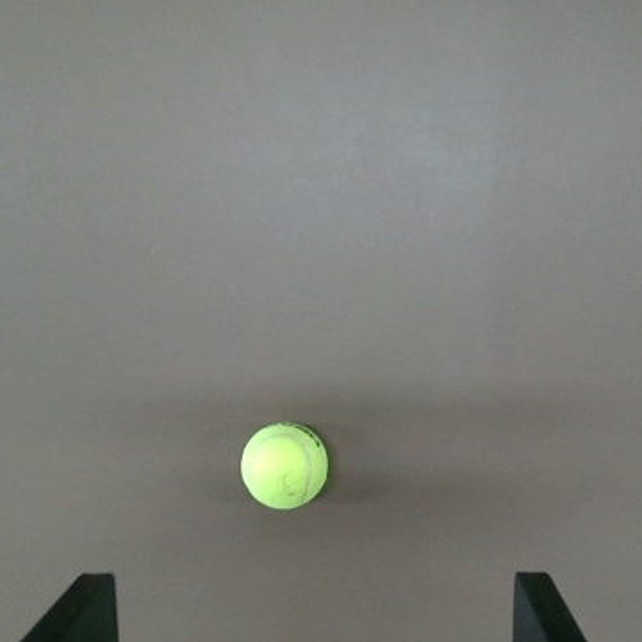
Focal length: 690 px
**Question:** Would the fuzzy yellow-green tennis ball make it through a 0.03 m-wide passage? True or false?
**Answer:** False

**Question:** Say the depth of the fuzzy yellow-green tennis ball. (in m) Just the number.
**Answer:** 0.505

